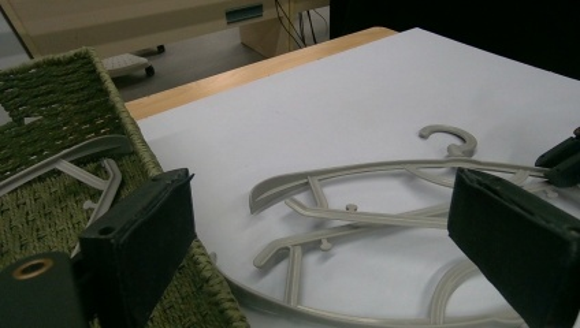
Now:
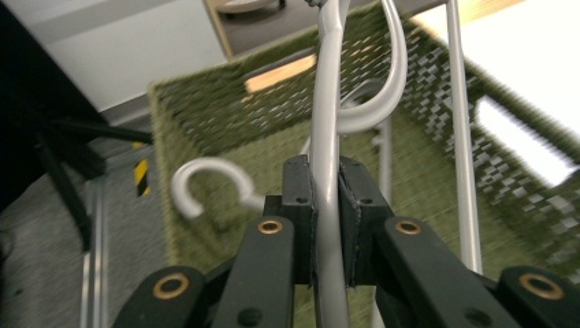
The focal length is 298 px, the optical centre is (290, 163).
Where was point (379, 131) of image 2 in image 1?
[104, 194]
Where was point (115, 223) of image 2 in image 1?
out of view
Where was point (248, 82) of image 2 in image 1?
out of view
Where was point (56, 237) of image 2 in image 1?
out of view
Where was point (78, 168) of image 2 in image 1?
out of view
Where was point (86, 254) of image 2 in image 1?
out of view
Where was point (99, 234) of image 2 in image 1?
out of view
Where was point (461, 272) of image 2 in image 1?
on the gripper
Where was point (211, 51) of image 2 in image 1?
hidden
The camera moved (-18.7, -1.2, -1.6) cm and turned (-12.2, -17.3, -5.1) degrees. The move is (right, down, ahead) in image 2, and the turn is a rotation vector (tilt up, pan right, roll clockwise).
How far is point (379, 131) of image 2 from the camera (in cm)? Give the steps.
In image 1: (104, 194)
Lens distortion: small
Without the rotation = (104, 194) rotated by (12.2, 17.3, 5.1) degrees = (212, 119)
Parallax in x = 212 - 379 = -167 px
Pixels from centre = 212 - 290 = -78 px
Depth = (focal length × move right - pixels from centre × move ahead) / parallax = (298 × (-18.7) - (-78) × (-1.6)) / (-167) = (-5572.6 - 124.8) / (-167) = -5697.4 / (-167) = 34.1 cm
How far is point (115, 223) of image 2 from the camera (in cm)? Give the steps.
In image 1: out of view, so can't triangulate
Estimated depth ≈ 110.9 cm
